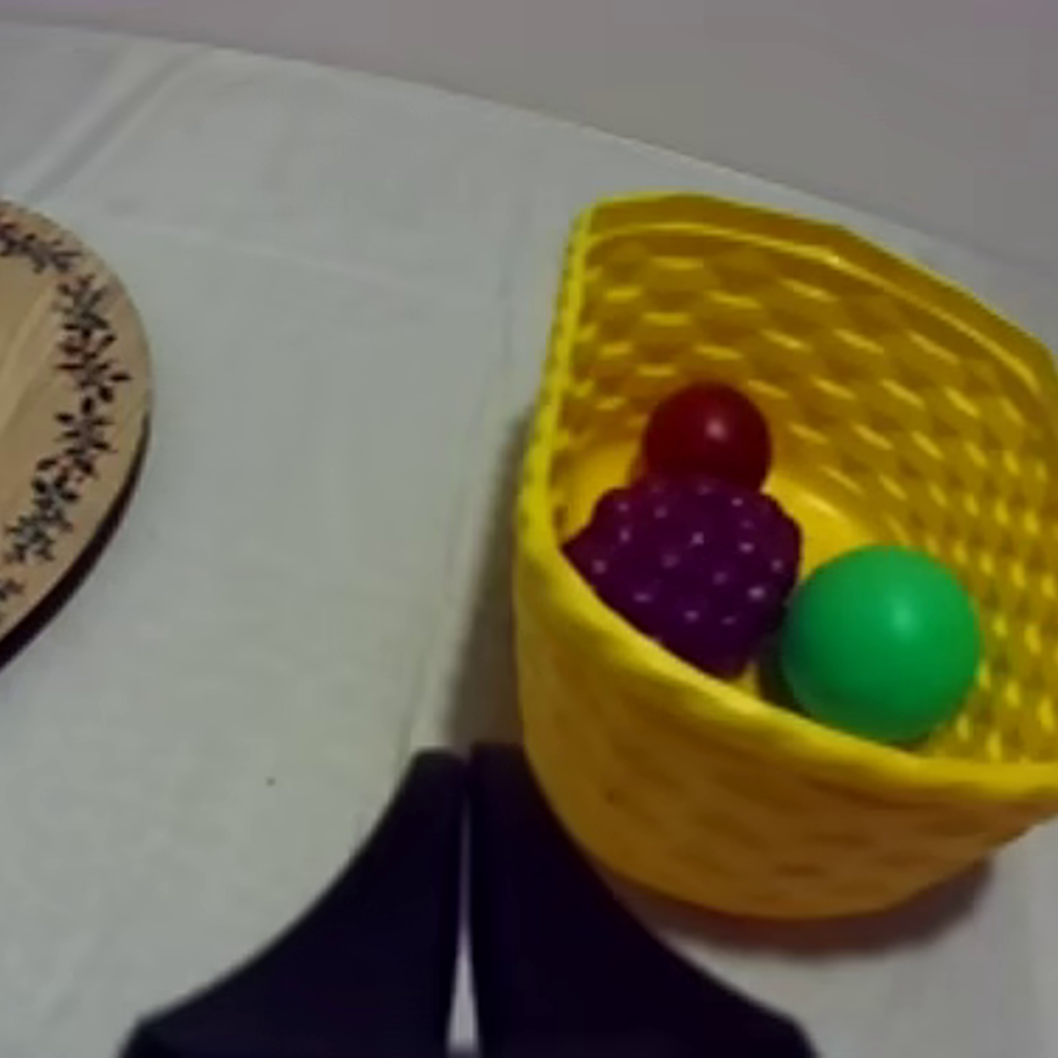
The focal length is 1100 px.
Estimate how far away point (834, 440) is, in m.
0.410
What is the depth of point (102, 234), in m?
0.447
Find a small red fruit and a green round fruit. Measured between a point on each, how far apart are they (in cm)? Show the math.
Small red fruit: at (707, 429), depth ≈ 37.5 cm
Green round fruit: at (882, 640), depth ≈ 31.3 cm
Difference in the image plane ≈ 8.0 cm
Depth difference = 37.5 - 31.3 = 6.2 cm
Total distance = √(difference in the image plane² + depth difference²) = √(8.0² + 6.2²) = 10.1 cm
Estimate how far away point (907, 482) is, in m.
0.398
